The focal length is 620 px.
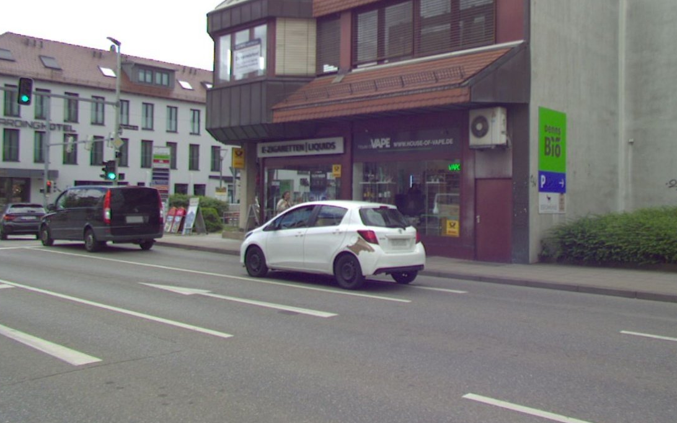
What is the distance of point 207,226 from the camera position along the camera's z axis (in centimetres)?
2666

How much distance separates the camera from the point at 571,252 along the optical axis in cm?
1392

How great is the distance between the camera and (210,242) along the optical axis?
22279 mm

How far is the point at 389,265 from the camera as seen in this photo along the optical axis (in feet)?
32.5

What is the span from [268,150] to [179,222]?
706 centimetres

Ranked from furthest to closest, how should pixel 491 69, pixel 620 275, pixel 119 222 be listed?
pixel 119 222 → pixel 491 69 → pixel 620 275

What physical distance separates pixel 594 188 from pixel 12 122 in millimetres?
43863

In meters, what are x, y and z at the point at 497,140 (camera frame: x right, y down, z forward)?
(3.71, -1.61, 14.09)

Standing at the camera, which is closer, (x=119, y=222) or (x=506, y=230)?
(x=506, y=230)

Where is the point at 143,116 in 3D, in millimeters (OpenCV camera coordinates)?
(-16959, -8102, 55011)

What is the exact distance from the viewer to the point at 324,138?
61.4ft

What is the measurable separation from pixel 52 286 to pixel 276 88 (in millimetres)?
9273

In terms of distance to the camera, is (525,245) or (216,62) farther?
(216,62)

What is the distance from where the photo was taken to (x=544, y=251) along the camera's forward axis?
47.9ft

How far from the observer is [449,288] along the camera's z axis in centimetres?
1148

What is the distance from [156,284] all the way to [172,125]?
156 ft

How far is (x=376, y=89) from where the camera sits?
52.9 ft

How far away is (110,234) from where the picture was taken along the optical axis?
1731cm

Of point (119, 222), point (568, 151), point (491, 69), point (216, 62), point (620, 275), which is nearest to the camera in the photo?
point (620, 275)

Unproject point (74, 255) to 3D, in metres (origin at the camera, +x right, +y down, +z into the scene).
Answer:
(-7.61, 1.21, 18.59)

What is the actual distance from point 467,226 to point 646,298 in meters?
5.74

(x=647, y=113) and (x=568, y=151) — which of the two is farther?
(x=647, y=113)

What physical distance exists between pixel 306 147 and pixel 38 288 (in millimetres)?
9398
